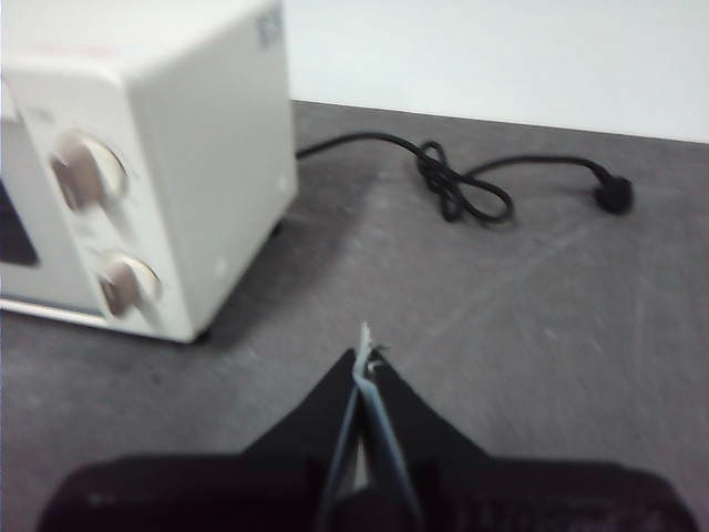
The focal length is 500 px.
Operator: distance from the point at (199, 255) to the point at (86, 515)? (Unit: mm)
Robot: 269 mm
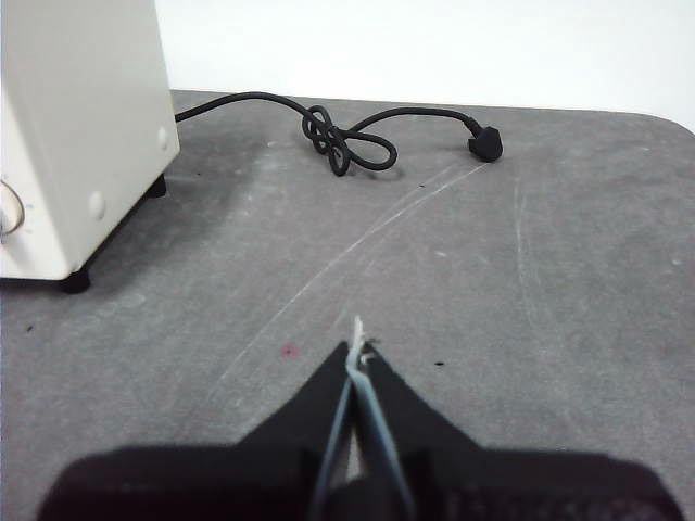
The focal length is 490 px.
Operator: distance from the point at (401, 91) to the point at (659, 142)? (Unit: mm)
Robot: 344 mm
